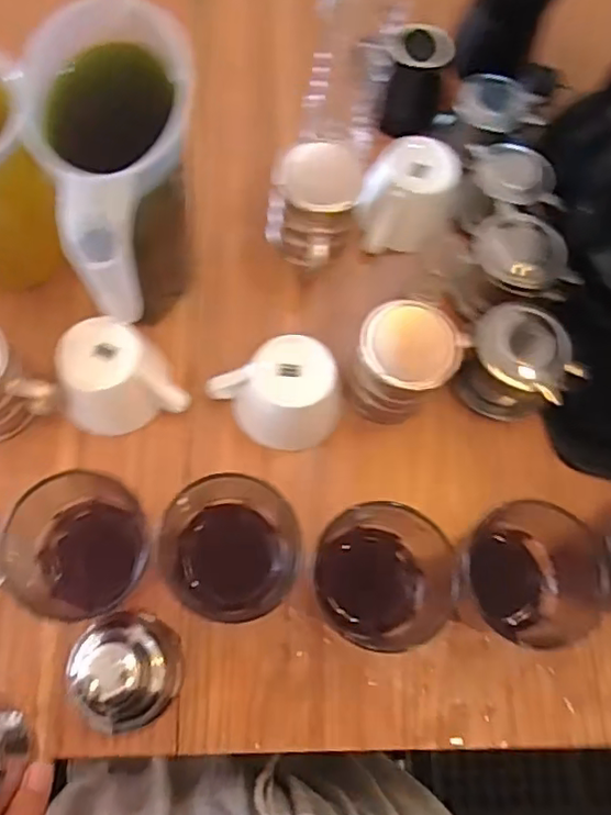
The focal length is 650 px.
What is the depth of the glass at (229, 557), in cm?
47.2
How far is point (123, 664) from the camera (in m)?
0.423
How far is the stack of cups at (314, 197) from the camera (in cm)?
55.4
